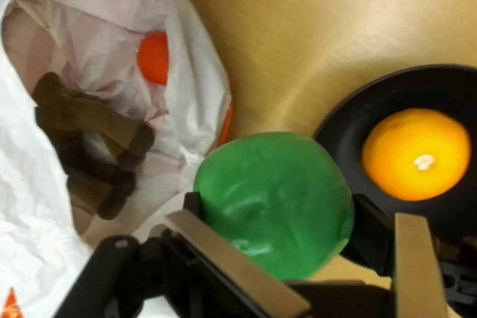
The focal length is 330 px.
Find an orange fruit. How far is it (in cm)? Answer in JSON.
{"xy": [416, 151], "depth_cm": 25.2}
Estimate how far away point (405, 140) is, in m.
0.256
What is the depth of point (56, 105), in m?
0.298
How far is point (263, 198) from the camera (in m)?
0.137
